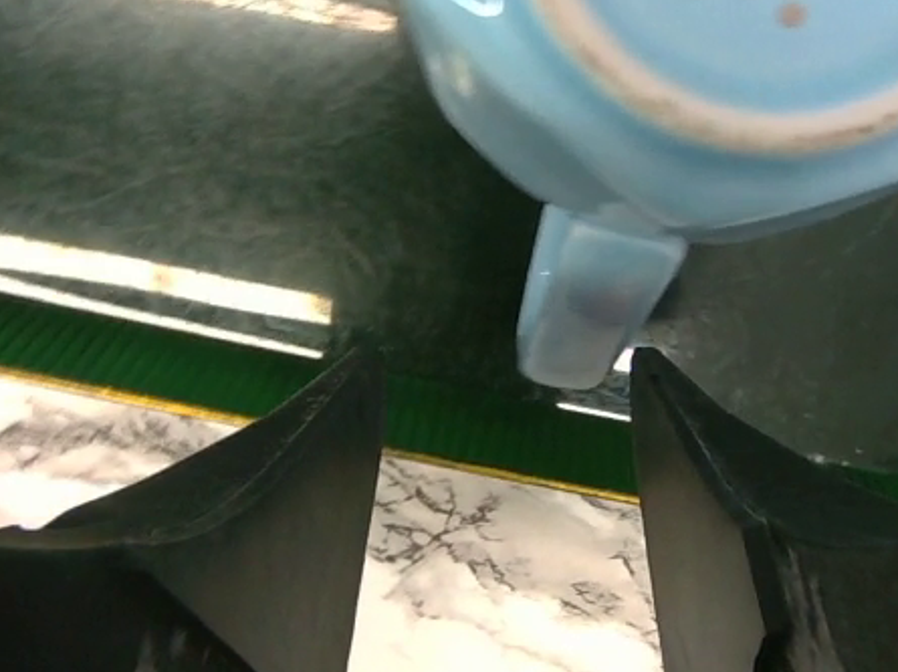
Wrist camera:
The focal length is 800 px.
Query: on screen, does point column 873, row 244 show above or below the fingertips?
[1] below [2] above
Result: [2]
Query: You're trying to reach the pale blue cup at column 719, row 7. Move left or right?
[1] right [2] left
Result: [1]
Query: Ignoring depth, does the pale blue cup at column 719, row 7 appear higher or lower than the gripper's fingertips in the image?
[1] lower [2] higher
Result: [2]
